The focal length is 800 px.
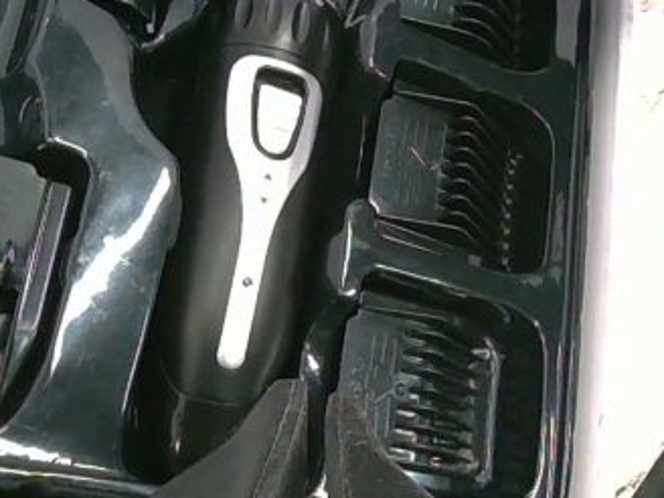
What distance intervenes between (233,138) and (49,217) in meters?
0.047

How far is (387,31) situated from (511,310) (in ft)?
0.266

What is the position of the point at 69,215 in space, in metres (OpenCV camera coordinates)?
(-0.056, -0.007, 0.172)

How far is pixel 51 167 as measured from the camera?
0.174 metres

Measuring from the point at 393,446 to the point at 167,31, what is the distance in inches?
4.53

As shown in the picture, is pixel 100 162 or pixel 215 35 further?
pixel 215 35

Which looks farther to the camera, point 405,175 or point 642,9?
point 642,9

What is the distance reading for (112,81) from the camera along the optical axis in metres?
0.180

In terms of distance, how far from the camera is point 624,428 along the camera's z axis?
285 millimetres

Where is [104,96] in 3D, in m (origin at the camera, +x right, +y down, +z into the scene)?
(-0.050, -0.033, 0.178)

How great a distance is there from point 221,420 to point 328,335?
3.4cm

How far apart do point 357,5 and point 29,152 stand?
0.100 metres

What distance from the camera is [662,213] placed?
0.321 m

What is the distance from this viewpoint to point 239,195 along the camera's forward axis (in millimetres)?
189

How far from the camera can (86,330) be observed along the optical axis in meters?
0.163

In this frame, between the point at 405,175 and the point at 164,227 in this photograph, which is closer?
the point at 164,227

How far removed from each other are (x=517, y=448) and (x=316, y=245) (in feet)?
0.246

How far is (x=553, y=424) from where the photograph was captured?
0.205 m

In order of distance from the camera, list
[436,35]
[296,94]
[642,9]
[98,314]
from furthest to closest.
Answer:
[642,9] > [436,35] > [296,94] > [98,314]

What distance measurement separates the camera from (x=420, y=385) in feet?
0.656

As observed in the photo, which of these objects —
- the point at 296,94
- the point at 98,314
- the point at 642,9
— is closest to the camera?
the point at 98,314

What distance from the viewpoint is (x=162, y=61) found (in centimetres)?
19.5

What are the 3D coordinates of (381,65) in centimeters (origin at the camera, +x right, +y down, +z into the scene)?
(1.3, -4.8, 21.4)
